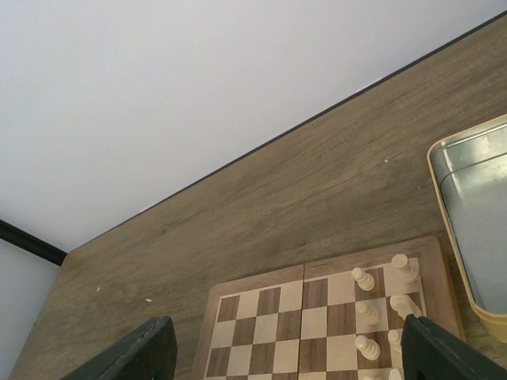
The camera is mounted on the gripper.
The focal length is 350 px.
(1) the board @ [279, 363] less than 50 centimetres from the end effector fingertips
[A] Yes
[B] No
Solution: [A] Yes
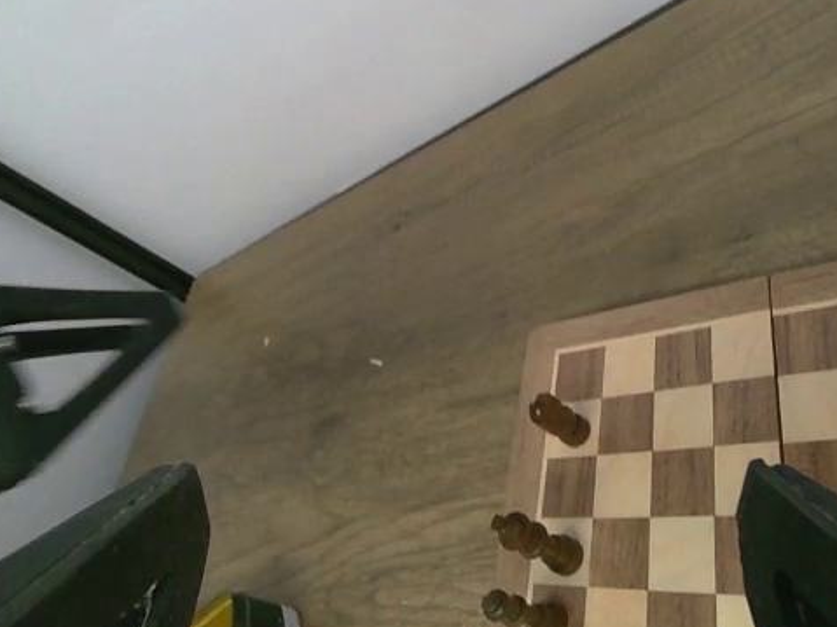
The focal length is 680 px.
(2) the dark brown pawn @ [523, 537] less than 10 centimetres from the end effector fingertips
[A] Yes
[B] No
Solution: [B] No
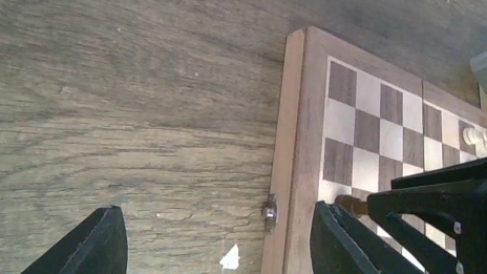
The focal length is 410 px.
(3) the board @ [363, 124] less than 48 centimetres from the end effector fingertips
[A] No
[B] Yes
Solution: [B] Yes
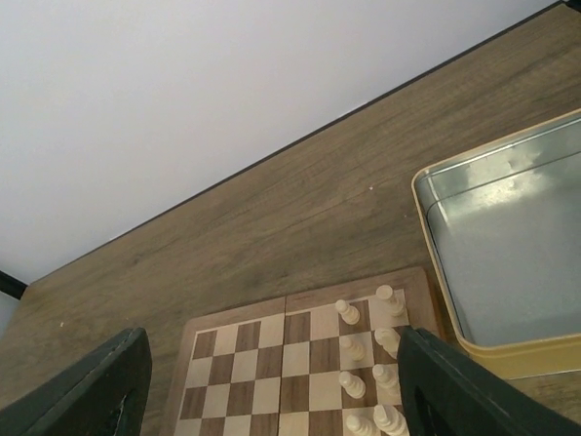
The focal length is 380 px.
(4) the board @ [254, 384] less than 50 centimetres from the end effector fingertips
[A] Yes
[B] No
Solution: [A] Yes
